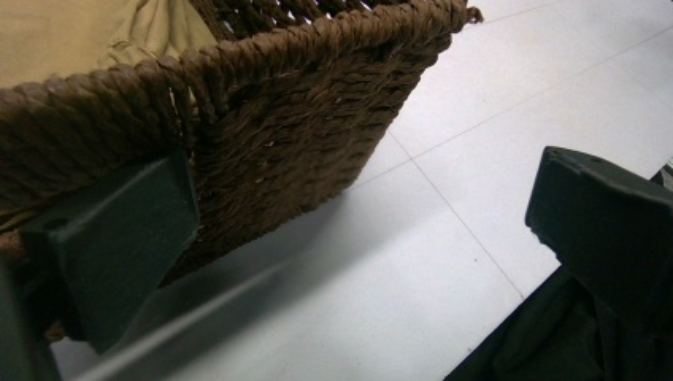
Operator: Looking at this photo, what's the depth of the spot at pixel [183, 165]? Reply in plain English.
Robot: From where the picture was taken, the spot at pixel [183, 165] is about 0.069 m away.
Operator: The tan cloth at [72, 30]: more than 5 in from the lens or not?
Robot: Yes
